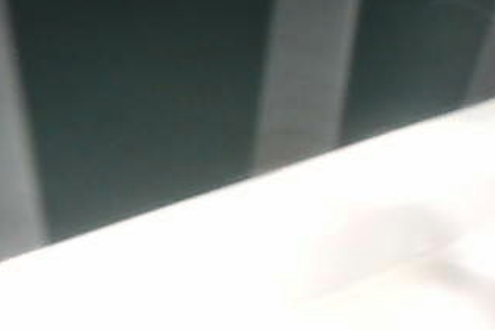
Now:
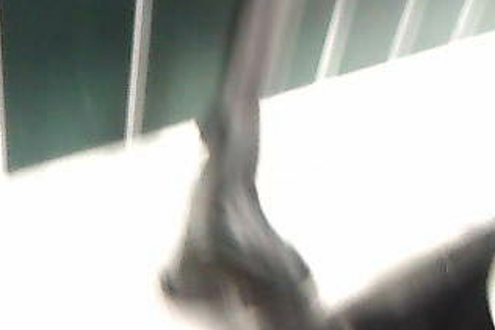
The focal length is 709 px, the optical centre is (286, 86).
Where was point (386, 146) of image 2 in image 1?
out of view
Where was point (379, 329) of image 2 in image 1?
out of view
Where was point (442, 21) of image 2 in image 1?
out of view
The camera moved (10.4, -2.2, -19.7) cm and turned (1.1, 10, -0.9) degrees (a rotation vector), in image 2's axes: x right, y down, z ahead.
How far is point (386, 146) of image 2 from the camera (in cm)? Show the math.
Match in image 1: out of view, so can't triangulate
Depth by eye: about 57.6 cm
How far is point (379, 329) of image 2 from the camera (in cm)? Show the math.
Match in image 1: out of view, so can't triangulate
Depth by eye: about 46.3 cm
